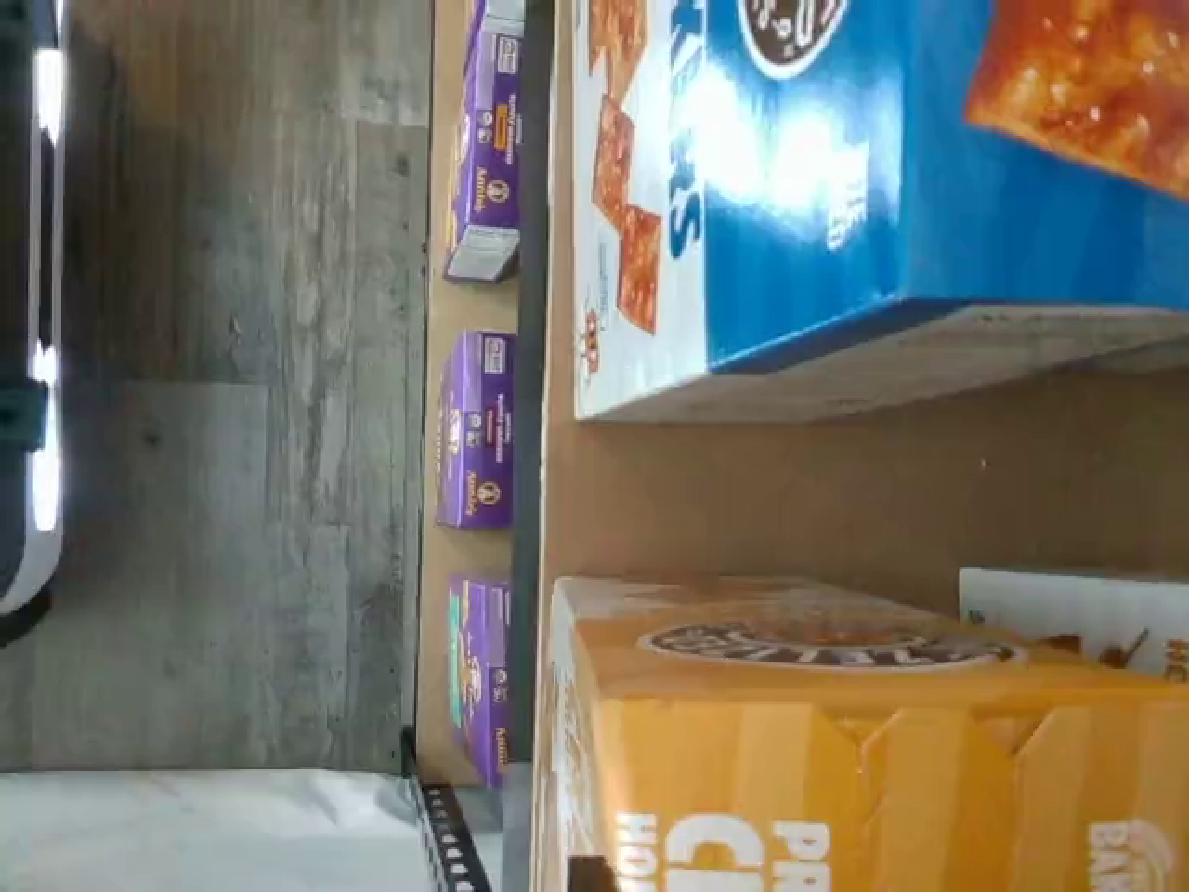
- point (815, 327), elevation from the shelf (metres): 0.184
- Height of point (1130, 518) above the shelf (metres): 0.000
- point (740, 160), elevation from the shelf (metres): 0.153
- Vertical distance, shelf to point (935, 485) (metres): 0.000
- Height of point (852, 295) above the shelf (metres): 0.197
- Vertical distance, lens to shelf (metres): 0.335
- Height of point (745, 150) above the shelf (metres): 0.155
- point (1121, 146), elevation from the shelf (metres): 0.218
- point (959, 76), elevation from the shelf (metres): 0.215
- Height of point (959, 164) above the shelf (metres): 0.214
